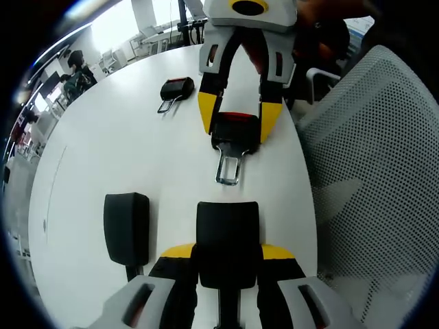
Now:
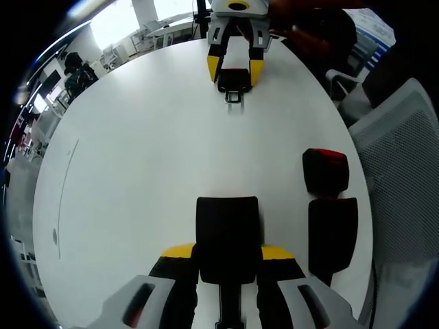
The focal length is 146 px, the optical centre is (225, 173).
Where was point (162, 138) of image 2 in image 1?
[115, 139]
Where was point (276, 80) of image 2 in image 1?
hidden
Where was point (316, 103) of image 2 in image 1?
hidden
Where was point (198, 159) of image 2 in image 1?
[131, 155]
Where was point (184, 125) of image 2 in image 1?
[131, 128]
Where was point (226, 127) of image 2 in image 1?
[158, 128]
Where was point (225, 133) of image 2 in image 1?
[155, 133]
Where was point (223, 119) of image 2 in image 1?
[158, 121]
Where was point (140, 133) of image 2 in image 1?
[103, 136]
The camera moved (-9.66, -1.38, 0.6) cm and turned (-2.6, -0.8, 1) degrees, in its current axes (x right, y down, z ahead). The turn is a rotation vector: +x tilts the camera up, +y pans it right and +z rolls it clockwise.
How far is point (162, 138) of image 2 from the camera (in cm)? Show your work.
In image 1: (115, 139)
Lens distortion: too large to triangulate
Depth by eye ≈ 18.0 cm
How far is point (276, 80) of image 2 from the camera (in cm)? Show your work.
In image 1: hidden, so can't triangulate
Depth by eye ≈ 21.5 cm
